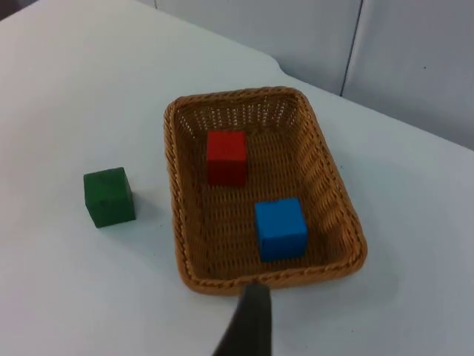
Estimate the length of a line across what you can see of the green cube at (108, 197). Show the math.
Actual size: about 6.7 cm
Endpoints: (102, 170), (114, 224)
Size in the image = sqrt((114 - 102)^2 + (224 - 170)^2) = 55 px
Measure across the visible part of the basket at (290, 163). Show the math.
Actual size: about 19.4 cm
Endpoints: (172, 199), (340, 180)
Size in the image = sqrt((340 - 172)^2 + (199 - 180)^2) = 169 px
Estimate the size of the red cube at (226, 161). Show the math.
Actual size: about 6.8 cm
Endpoints: (226, 131), (226, 185)
Size in the image = 185 - 131 = 54 px
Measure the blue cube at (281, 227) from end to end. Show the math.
Actual size: about 6.6 cm
Endpoints: (278, 200), (286, 258)
Size in the image = sqrt((286 - 278)^2 + (258 - 200)^2) = 59 px
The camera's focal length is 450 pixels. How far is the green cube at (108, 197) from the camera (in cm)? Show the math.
Distance from the camera = focal length * actual size / size in the image = 450 * 6.7 / 55 = 54.8 cm
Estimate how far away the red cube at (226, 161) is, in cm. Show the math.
Distance from the camera = focal length * actual size / size in the image = 450 * 6.8 / 54 = 56.7 cm
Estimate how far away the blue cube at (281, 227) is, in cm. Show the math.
Distance from the camera = focal length * actual size / size in the image = 450 * 6.6 / 59 = 50.3 cm
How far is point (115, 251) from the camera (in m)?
0.537
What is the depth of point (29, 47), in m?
0.799
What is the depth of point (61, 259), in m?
0.532
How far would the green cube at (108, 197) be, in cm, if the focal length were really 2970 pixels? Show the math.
Distance from the camera = focal length * actual size / size in the image = 2970 * 6.7 / 55 = 361.8 cm
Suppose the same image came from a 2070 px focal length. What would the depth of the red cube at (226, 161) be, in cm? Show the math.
Distance from the camera = focal length * actual size / size in the image = 2070 * 6.8 / 54 = 260.7 cm
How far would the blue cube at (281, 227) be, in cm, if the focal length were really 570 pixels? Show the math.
Distance from the camera = focal length * actual size / size in the image = 570 * 6.6 / 59 = 63.8 cm
